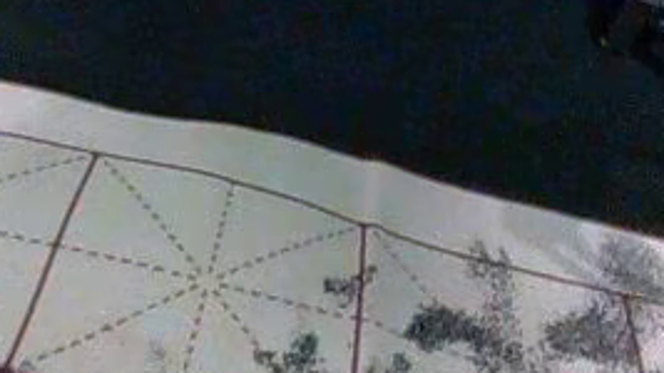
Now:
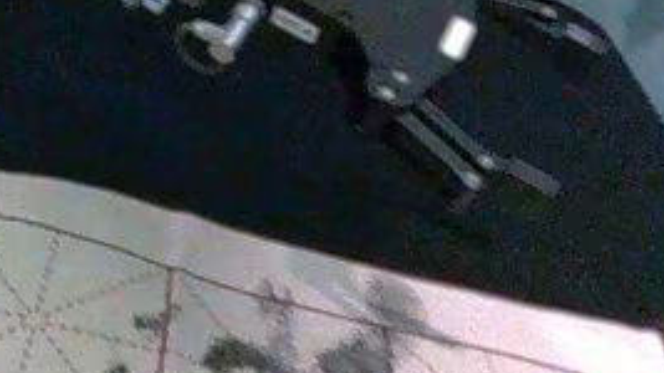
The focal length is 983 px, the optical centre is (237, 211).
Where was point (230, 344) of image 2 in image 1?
[437, 313]
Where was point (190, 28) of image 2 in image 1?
out of view
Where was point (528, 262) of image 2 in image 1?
out of view
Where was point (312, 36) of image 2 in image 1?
out of view
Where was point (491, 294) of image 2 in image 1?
out of view
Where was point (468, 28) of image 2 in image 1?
out of view
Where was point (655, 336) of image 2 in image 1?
out of view
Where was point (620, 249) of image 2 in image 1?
out of view
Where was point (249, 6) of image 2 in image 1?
out of view
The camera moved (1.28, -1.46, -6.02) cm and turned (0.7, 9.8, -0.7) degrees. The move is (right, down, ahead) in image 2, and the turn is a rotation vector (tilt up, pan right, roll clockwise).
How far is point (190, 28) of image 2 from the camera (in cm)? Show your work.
Match in image 1: out of view, so can't triangulate
Depth by eye ≈ 35.9 cm
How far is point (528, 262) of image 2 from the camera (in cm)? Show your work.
Match in image 1: out of view, so can't triangulate
Depth by eye ≈ 50.4 cm
